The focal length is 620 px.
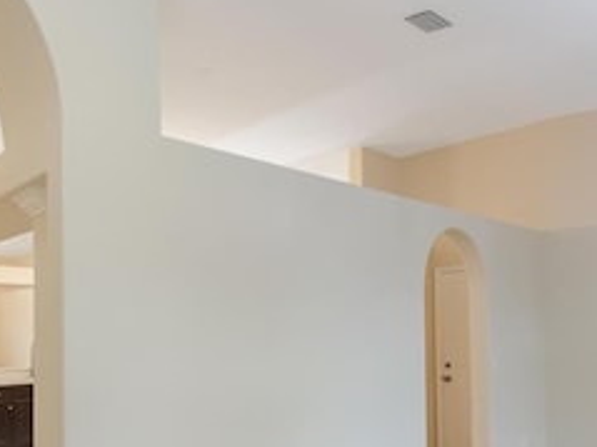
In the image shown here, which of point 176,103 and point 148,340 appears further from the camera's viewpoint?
point 176,103

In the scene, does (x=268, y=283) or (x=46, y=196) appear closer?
(x=46, y=196)

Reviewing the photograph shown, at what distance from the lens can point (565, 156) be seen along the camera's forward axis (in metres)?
5.94

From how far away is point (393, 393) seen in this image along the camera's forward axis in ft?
13.2

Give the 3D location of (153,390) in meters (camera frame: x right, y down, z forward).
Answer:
(-0.67, 0.77, 2.69)

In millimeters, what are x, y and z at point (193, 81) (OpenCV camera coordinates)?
(-812, -1026, 4843)

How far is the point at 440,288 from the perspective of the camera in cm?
669

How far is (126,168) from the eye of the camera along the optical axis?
2.75 metres

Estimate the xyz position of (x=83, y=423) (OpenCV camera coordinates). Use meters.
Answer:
(-0.90, 0.84, 2.42)

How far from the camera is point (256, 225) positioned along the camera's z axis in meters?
3.28

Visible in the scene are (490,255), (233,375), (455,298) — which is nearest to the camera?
(233,375)

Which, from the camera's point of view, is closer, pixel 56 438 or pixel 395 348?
pixel 56 438

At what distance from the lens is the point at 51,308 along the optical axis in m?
2.53

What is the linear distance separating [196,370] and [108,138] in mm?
1129

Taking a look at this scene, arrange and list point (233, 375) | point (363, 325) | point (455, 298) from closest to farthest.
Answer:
point (233, 375)
point (363, 325)
point (455, 298)

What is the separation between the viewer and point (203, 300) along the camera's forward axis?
2.96 m

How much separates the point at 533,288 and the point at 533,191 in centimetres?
95

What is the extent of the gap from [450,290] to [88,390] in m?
4.85

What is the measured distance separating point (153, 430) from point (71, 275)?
795mm

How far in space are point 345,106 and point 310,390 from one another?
2.79m

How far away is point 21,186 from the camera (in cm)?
282

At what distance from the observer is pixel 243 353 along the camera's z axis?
3.11 m

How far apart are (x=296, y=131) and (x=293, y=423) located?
331cm
